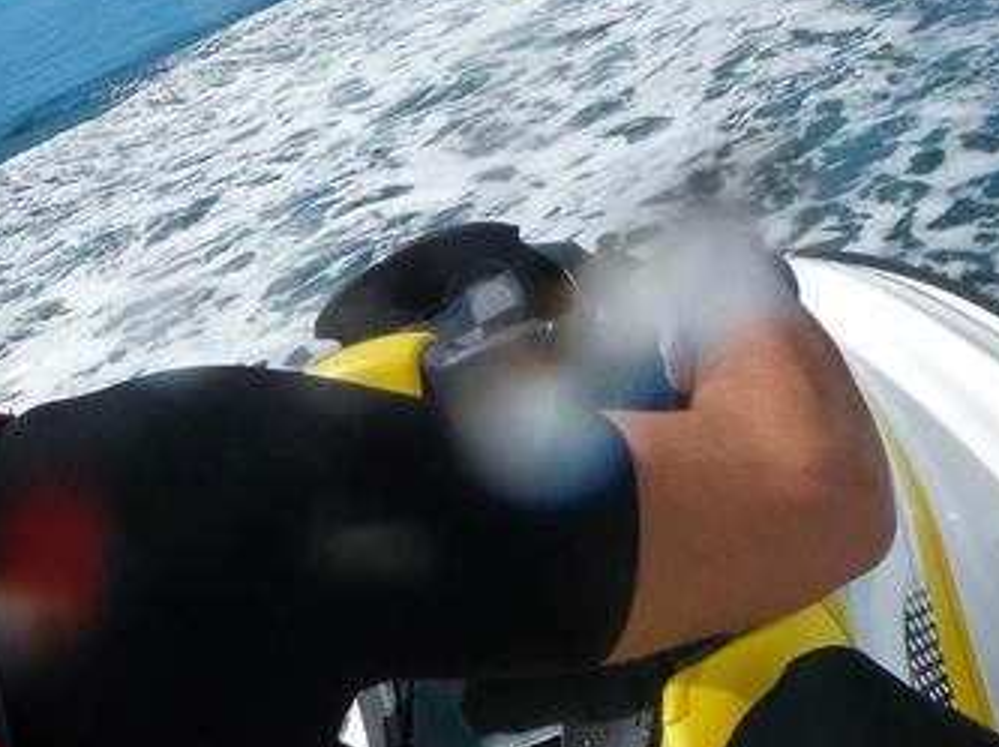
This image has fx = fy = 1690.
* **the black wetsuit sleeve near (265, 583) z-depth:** 0.662 m
